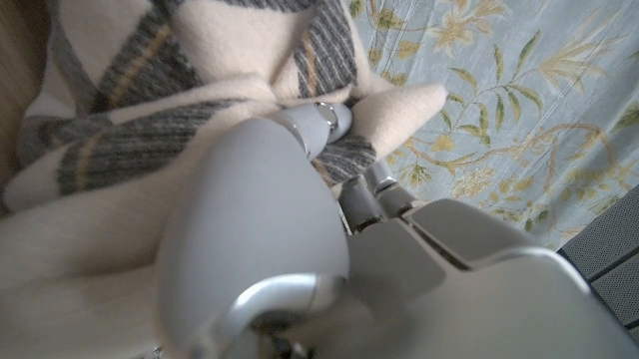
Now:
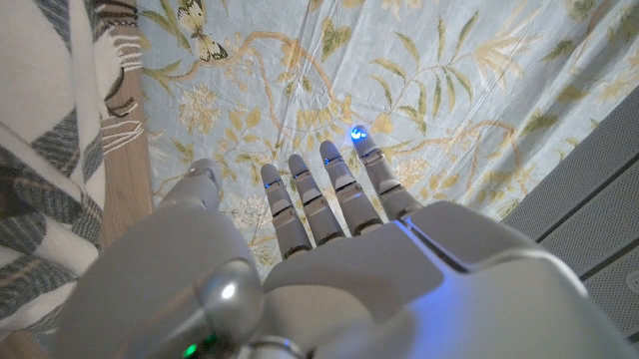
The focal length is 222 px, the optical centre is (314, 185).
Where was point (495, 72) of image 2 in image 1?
[568, 79]
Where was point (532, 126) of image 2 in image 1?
[629, 119]
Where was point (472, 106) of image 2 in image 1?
[543, 113]
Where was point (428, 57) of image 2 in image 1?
[486, 81]
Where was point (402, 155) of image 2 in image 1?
[467, 166]
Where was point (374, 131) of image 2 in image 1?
[435, 149]
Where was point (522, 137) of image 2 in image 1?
[616, 131]
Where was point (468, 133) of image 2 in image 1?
[541, 138]
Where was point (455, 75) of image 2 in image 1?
[519, 90]
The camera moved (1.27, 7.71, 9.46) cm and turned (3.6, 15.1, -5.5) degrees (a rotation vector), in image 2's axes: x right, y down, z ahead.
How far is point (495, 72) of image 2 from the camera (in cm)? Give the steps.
Match in image 1: (568, 79)
Lens distortion: small, but non-square pixels can throw off triangulation
Estimated depth: about 37.3 cm
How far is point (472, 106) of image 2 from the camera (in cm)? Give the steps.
Match in image 1: (543, 113)
Lens distortion: small
Without the rotation = (543, 113) rotated by (-3.6, -15.1, 5.5) degrees = (448, 155)
Disparity in y = 155 - 106 = 49 px
Pixels from centre = 155 - 185 = -30 px
Depth = (focal length * move down - pixels from centre * move ahead) / disparity = (222 * 7.71 - (-30) * 9.46) / 49 = (1711.62 - (-283.8)) / 49 = 1995.42 / 49 = 40.7 cm
